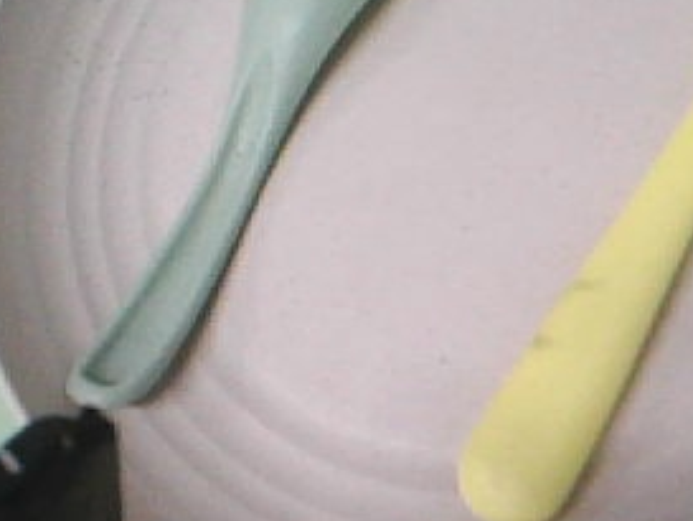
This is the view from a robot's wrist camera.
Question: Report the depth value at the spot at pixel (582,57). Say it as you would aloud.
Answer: Two hundred seventy-nine millimetres

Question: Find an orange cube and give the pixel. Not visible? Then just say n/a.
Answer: n/a

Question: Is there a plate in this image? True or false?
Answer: True

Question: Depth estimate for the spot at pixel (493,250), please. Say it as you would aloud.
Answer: Two hundred seventy millimetres

